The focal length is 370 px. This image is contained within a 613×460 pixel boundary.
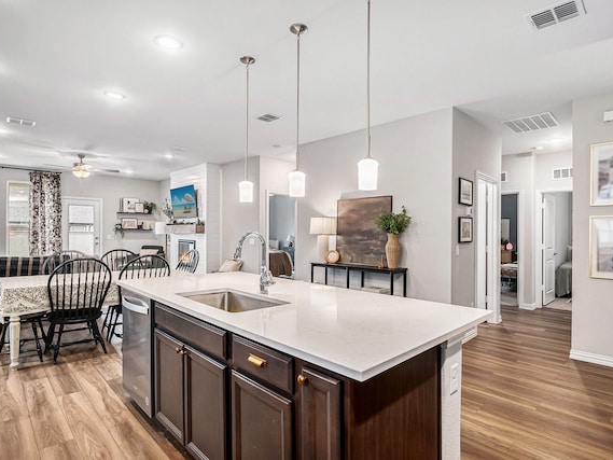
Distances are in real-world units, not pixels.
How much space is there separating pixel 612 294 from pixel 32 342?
629 centimetres

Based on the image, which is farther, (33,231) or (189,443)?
(33,231)

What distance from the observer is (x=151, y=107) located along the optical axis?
4.19 metres

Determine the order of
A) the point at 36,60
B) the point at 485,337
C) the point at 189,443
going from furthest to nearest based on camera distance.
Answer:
the point at 485,337, the point at 36,60, the point at 189,443

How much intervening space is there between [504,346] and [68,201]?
9366 millimetres

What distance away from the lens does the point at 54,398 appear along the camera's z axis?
9.53 ft

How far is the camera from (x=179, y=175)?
28.2 feet

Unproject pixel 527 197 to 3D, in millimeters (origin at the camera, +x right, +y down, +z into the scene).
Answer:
(3708, -543, 6103)

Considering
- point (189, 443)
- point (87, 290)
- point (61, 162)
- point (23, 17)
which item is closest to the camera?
point (189, 443)

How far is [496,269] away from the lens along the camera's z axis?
5225 mm

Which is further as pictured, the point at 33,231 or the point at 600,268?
the point at 33,231

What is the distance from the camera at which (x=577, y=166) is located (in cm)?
368

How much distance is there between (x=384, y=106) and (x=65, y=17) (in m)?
2.89

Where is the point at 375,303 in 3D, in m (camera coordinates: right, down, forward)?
(0.39, 0.42, 2.08)

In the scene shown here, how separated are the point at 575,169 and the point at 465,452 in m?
3.07

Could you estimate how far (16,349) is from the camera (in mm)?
3534

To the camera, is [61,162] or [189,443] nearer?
[189,443]

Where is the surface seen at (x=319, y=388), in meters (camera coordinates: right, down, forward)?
(0.04, 0.54, 1.24)

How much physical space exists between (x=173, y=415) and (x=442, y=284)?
3017 millimetres

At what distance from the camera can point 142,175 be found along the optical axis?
9343mm

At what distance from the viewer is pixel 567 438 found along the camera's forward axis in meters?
2.29

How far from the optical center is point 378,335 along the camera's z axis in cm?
145

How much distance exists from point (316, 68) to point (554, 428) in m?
3.19
